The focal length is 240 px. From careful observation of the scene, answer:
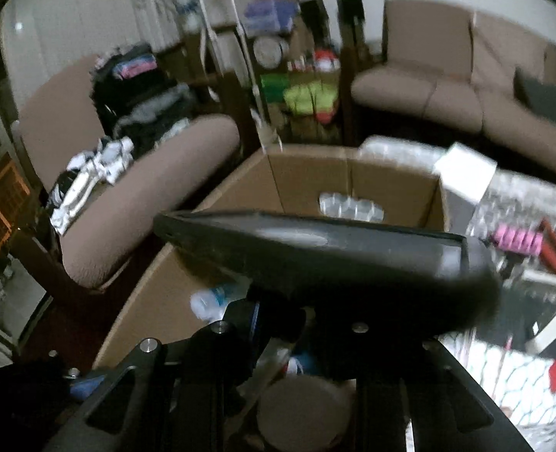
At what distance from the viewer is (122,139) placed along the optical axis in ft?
2.104

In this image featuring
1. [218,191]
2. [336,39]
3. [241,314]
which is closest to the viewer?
[241,314]

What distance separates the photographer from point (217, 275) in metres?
0.226

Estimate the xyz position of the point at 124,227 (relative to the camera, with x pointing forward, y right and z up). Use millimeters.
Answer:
(532, -401, -5)

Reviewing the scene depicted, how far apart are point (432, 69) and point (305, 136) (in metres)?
0.916

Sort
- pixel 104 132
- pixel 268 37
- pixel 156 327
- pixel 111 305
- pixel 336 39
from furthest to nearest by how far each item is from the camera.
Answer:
pixel 336 39 → pixel 268 37 → pixel 104 132 → pixel 111 305 → pixel 156 327

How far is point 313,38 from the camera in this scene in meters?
1.317

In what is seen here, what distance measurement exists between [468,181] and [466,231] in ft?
0.212

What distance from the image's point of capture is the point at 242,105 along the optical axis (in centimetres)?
75.4

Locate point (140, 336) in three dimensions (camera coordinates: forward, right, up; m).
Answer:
(0.152, -0.110, -0.087)

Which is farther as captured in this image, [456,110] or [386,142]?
[456,110]

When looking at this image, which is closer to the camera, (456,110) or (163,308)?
(163,308)

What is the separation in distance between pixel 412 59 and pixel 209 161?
130.5 centimetres

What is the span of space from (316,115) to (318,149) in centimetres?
111.9

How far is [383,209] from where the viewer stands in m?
0.236

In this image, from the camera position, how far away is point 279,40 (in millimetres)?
1215

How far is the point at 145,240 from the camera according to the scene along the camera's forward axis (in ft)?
1.955

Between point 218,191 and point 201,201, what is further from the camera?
point 201,201

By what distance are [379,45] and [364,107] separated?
0.628m

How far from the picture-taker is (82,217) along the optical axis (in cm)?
51.5

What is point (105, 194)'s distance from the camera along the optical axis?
0.565m

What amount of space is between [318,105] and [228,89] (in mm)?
639

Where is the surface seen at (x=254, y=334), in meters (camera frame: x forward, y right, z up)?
(0.078, -0.009, -0.038)
